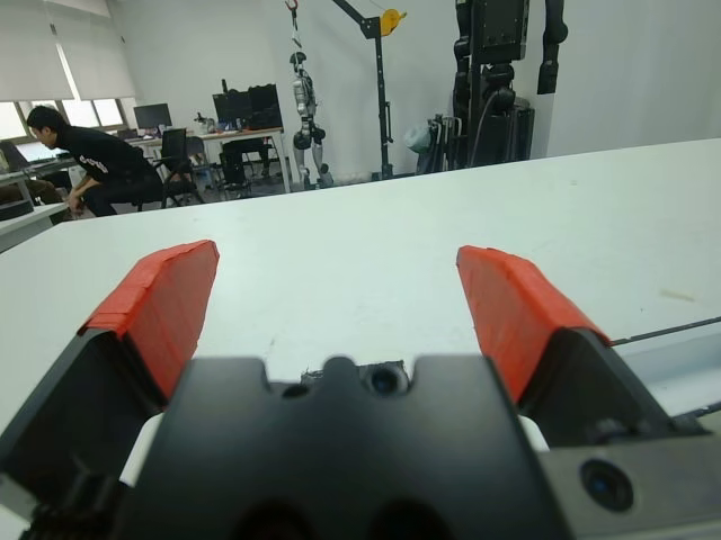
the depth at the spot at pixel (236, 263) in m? 0.386
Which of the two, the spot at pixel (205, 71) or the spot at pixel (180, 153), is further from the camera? spot at pixel (205, 71)
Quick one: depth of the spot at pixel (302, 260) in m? 0.372
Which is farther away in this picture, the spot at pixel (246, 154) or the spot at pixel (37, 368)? spot at pixel (246, 154)
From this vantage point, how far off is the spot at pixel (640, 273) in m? 0.270
